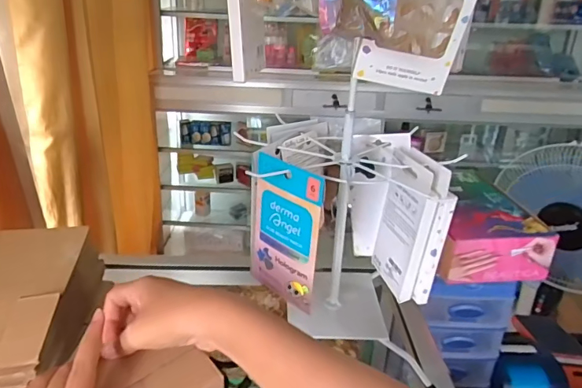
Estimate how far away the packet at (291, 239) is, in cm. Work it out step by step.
Edge pixels: (260, 150), (307, 310)
Real size ≈ 15.8 cm
Size in pixels = √((307 − 260)² + (310 − 150)²) = 167 px
Focal length ≈ 440 px
Distance from the camera = focal length × real size / size in pixels = 440 × 15.8 / 167 = 41.6 cm
